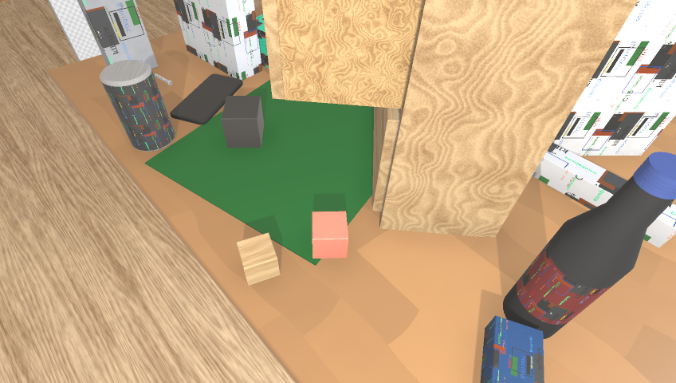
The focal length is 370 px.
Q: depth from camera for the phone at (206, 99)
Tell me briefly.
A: Roughly 66.1 centimetres.
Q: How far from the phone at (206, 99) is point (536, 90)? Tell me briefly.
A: About 53.5 centimetres apart.
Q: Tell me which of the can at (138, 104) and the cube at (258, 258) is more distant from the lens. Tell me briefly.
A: The farther one is the can.
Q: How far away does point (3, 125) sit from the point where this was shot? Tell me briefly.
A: Close to 159.9 centimetres.
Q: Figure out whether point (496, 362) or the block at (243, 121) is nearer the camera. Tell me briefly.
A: Going with point (496, 362).
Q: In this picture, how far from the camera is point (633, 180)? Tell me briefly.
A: Roughly 26.6 centimetres from the viewpoint.
